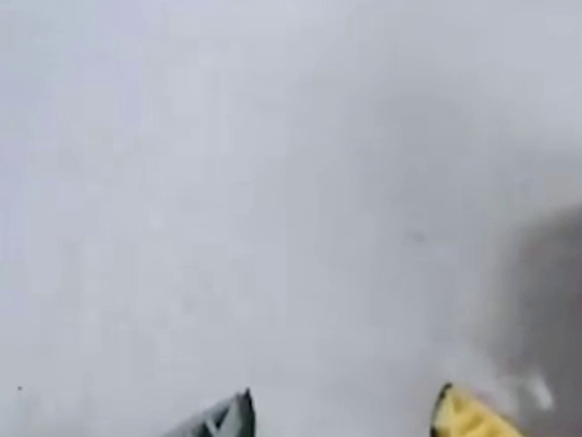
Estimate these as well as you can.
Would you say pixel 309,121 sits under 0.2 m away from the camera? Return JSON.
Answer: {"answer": false}
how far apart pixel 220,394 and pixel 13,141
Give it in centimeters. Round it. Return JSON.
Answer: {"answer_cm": 14}
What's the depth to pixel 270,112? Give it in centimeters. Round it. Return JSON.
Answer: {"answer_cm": 32}
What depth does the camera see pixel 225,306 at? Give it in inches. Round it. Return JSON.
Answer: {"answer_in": 10}
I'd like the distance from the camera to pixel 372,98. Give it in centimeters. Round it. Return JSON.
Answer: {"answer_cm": 32}
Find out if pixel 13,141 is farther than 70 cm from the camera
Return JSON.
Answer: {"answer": false}
